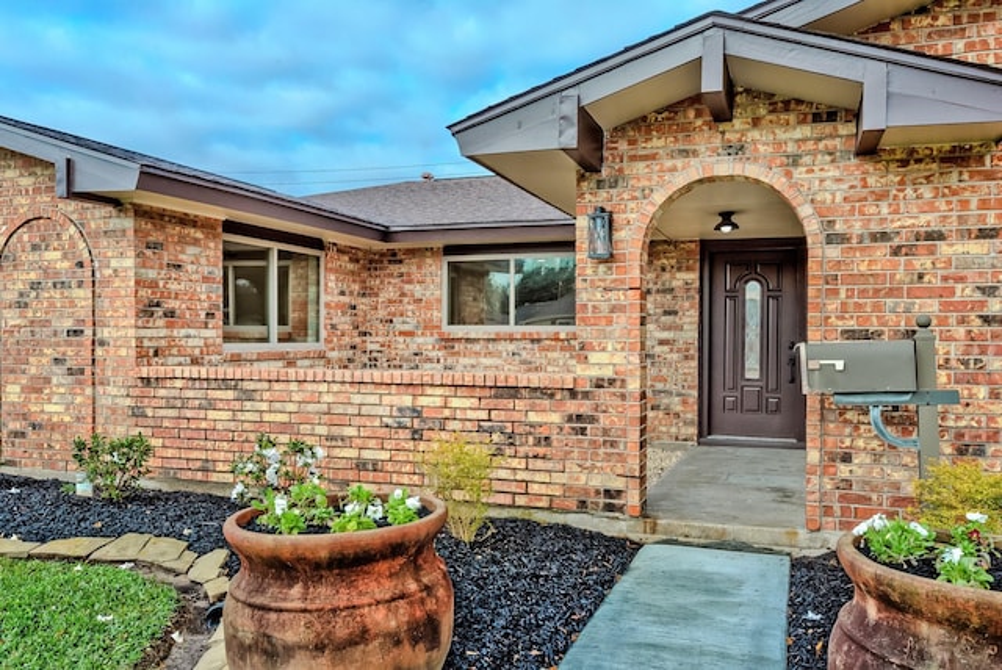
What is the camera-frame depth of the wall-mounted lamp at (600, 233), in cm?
507.0
